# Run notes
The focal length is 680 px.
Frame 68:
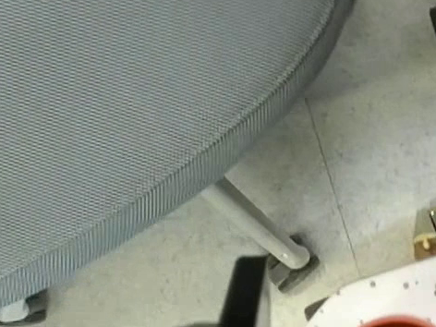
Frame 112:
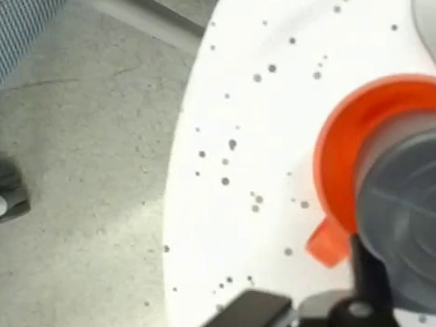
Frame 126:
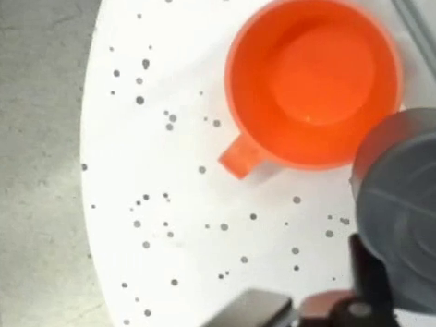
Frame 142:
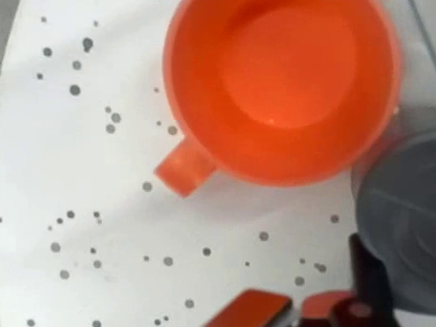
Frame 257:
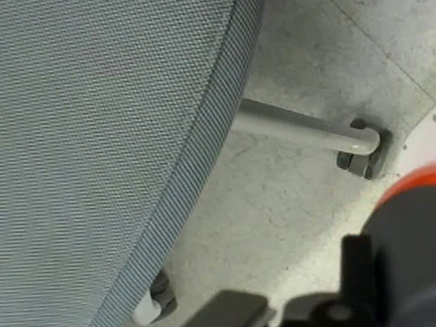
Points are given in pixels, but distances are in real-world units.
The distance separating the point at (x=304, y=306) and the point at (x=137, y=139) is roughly 289 mm.
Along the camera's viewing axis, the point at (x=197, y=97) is 399 mm out.
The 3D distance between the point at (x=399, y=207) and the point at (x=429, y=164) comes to 88 mm.
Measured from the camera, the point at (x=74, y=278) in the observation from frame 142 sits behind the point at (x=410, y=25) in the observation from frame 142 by 35 mm.
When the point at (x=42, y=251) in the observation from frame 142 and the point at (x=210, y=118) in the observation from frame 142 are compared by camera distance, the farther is the point at (x=42, y=251) in the observation from frame 142.
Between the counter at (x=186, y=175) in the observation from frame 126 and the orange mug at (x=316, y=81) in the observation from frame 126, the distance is 67 mm.
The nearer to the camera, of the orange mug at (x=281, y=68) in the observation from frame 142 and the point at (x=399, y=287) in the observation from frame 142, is the point at (x=399, y=287) in the observation from frame 142.
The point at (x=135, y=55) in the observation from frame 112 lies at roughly 851 mm from the camera.
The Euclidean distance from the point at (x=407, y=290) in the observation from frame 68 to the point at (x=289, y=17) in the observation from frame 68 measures 204 mm.
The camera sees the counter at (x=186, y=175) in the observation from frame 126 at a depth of 280 mm.
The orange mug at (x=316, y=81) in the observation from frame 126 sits 252 mm from the camera.
